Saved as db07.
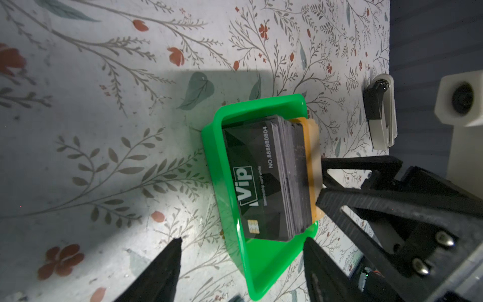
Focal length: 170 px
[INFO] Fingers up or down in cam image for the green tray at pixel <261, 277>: Down
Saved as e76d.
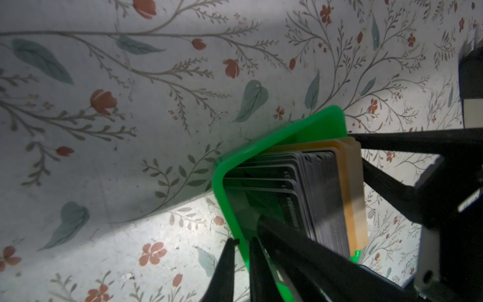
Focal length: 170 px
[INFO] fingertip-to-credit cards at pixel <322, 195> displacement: 5 cm to the right, 2 cm up, 2 cm forward
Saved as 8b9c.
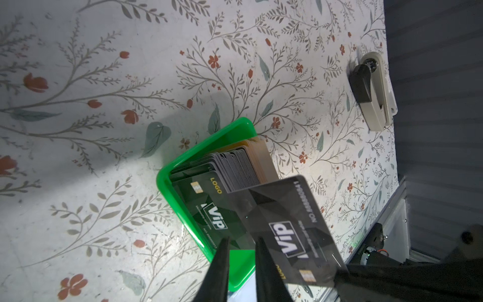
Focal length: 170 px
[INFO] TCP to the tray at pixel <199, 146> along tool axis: 6 cm
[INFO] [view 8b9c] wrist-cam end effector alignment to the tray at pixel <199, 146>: 3 cm to the left, 3 cm up
